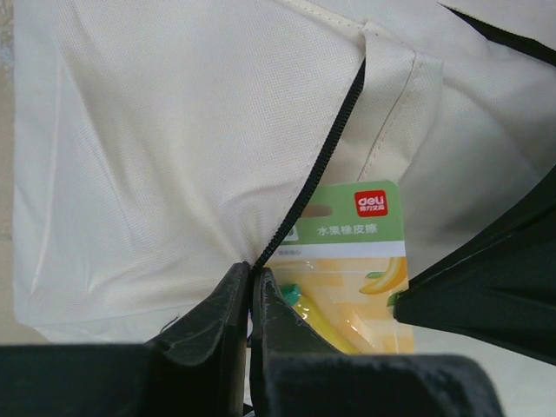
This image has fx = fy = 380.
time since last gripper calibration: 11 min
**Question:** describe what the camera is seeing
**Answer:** Black gripper fingers are at a white fabric pouch or bag with a black zipper, and a green and orange deli-brand pack with banana pictures is partly tucked inside.

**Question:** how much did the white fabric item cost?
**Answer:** Can't tell its price from the photo.

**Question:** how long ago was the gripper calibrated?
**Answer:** It was calibrated 11 minutes ago.

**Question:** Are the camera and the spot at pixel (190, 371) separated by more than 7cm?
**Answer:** no

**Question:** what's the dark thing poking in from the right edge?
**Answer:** a black gripper finger

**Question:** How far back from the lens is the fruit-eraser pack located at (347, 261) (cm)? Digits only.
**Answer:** 17.1

